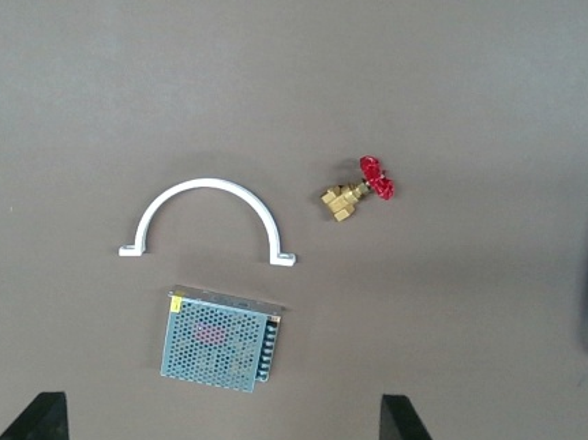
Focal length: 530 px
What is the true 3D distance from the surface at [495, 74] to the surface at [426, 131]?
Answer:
approx. 3.7 inches
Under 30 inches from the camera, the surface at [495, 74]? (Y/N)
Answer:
Y
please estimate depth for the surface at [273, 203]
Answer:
approx. 23.7 inches
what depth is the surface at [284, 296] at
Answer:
approx. 24.5 inches
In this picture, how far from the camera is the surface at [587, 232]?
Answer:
approx. 24.1 inches
